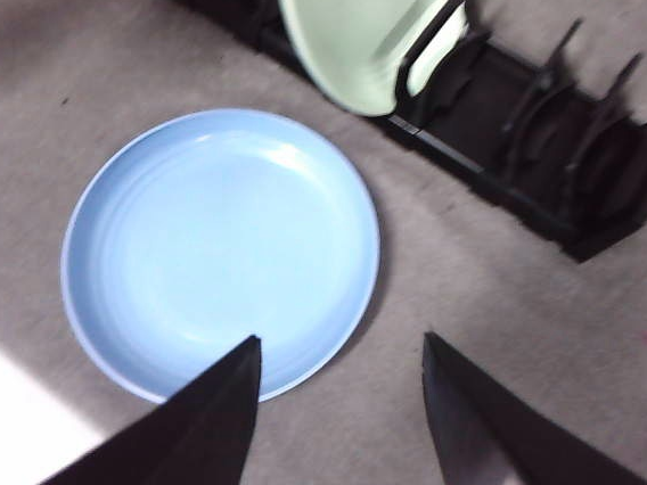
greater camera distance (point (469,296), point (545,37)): point (545,37)
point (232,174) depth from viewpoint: 37.5 cm
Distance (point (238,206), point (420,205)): 13.3 cm
